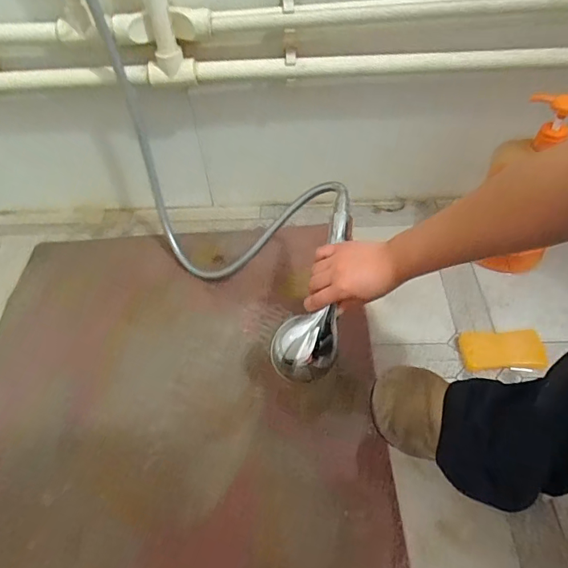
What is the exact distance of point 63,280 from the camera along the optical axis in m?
0.747

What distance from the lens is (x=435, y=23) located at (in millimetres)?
574

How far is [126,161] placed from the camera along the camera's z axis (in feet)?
2.515

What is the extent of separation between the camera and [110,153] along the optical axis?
758mm

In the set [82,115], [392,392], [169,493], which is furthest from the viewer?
[82,115]

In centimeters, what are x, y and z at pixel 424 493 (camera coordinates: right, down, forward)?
(15.9, 23.7, 49.8)

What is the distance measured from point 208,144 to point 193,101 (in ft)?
0.308

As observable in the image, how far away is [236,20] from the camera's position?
56.2 cm

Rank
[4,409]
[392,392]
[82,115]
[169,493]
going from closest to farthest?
[392,392] < [169,493] < [4,409] < [82,115]

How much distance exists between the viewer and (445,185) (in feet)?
2.833

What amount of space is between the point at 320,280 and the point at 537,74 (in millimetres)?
454

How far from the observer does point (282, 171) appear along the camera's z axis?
0.836m

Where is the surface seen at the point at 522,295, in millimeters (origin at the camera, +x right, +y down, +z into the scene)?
(371, 18, 685)

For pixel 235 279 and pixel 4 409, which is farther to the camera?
pixel 235 279

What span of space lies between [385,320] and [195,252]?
34.9 centimetres

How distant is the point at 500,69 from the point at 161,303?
23.76 inches

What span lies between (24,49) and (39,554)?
63.3 centimetres

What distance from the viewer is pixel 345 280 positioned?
19.20 inches

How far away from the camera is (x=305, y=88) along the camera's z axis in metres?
0.664

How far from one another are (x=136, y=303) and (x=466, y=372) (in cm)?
50.6

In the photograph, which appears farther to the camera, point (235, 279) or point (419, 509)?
point (235, 279)

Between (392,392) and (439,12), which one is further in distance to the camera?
(439,12)

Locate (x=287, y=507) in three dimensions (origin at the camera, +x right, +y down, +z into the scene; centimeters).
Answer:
(0.4, 27.1, 53.3)
